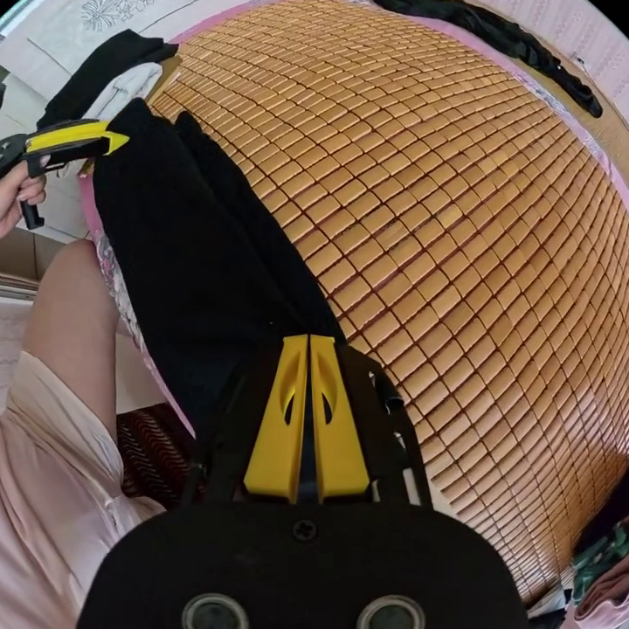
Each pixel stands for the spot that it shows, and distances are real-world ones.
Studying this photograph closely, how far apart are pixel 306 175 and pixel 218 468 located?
27.9 cm

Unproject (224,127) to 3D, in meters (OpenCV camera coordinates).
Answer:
(-0.121, -0.266, 0.273)

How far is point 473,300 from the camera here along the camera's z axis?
0.226m

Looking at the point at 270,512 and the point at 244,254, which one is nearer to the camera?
the point at 270,512

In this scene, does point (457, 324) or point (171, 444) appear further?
point (171, 444)

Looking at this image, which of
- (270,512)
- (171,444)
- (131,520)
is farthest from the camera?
(171,444)

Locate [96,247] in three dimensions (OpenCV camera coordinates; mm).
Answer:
(-364, -123, 303)

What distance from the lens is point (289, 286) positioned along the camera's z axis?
23.3cm

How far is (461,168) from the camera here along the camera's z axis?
0.239 metres

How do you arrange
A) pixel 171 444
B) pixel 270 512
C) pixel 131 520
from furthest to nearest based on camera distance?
pixel 171 444 → pixel 131 520 → pixel 270 512

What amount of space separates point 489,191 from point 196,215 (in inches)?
13.63

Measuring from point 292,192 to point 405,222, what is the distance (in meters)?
0.125

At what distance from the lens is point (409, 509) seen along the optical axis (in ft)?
0.140

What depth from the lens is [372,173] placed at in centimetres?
24.7

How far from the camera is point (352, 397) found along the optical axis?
8.1 cm

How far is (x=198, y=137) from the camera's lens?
0.874 ft

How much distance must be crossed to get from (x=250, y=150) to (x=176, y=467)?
0.574 meters

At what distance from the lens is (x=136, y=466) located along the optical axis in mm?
320

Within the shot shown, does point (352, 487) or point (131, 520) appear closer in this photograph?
point (352, 487)

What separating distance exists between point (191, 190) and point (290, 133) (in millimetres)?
140

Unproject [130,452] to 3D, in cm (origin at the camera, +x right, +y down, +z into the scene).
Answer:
(-35.2, 25.5, 33.4)

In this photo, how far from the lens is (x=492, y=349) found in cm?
21.7

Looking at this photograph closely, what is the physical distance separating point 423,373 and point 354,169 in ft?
0.756
